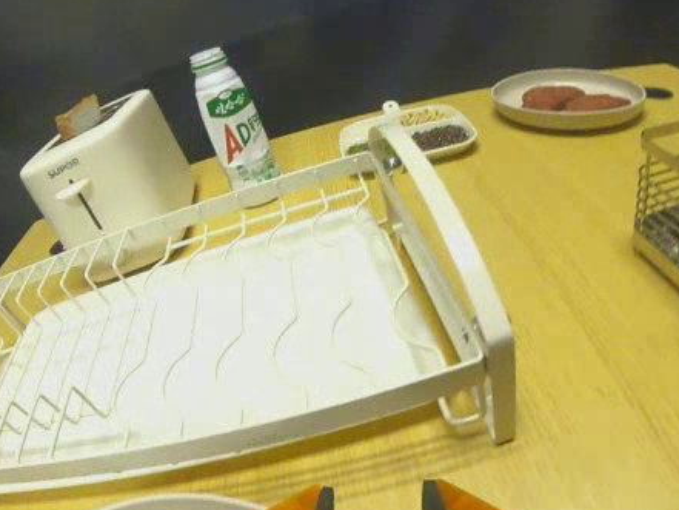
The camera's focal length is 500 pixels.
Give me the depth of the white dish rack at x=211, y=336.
Roughly 35 cm
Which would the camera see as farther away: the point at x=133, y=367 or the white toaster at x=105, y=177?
The white toaster at x=105, y=177
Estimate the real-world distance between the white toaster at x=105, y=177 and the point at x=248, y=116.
Roughly 16 cm
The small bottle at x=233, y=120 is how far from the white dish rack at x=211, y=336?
Roughly 25 cm
